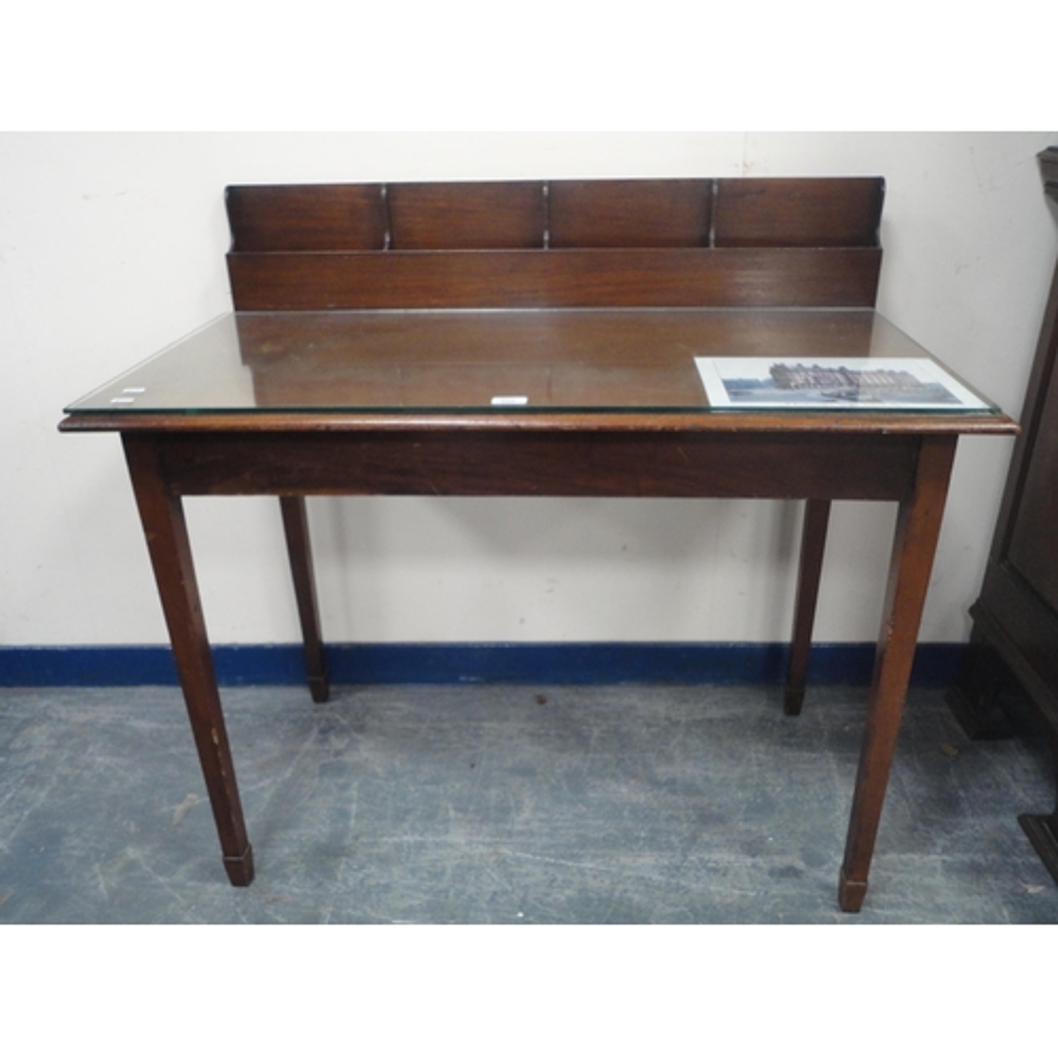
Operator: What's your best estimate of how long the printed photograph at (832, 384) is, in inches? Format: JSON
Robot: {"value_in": 12.8}
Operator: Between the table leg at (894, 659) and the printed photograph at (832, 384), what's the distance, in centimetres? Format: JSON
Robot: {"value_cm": 35.2}
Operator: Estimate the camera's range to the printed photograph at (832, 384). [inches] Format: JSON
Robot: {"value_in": 57.4}
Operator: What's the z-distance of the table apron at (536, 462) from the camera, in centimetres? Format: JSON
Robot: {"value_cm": 146.6}
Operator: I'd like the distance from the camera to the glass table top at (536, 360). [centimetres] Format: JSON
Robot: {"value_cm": 156.8}
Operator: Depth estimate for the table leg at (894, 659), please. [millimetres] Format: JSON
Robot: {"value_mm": 1562}
